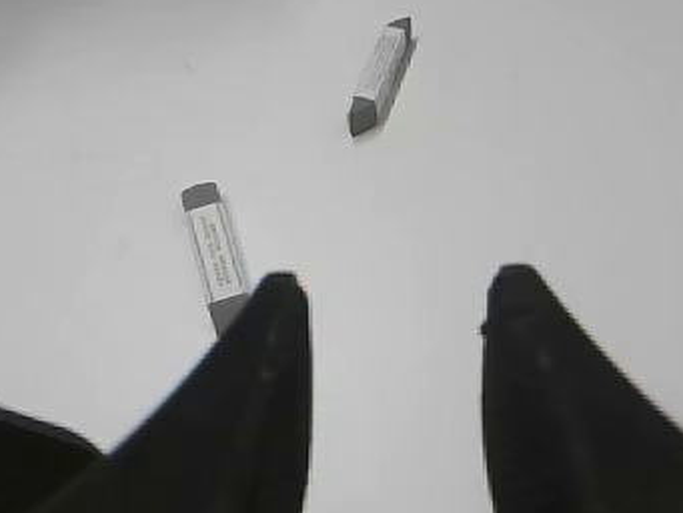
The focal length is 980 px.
What distance is point (19, 103) from the camera at (cm)? A rough figure will do.
=> 43
Tell me the distance from the viewpoint to point (565, 3). [cm] A rough figure will do.
=> 44
How far does the camera sit from point (73, 307) (cm)? A rough figure will do.
=> 38
I'd like the distance from the camera to point (89, 51). [cm] A rough figure will do.
=> 44
Looking at this photo, what's the depth of point (413, 31) (cm)? A rough figure will do.
=> 44
How far off is point (555, 183) from whoever took this picture (cm)? A rough figure will do.
=> 39
what is distance of point (83, 307) to the camera
[cm] A rough figure will do.
=> 38
Length of the straight line joining point (73, 307) and point (413, 31) (cm)? A rough figure will do.
=> 19
